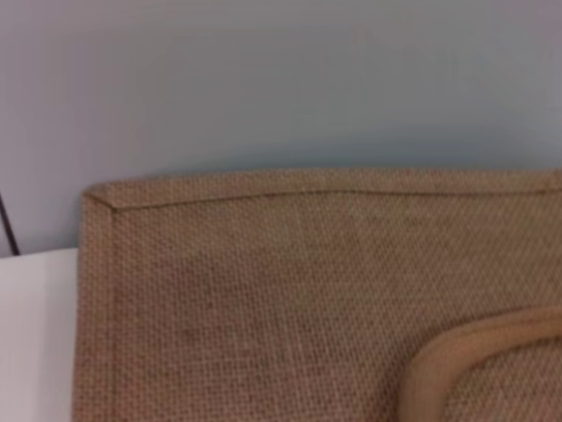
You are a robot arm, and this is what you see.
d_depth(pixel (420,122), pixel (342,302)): 4 centimeters.
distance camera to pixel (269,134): 24 centimeters.
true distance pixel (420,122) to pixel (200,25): 10 centimeters.
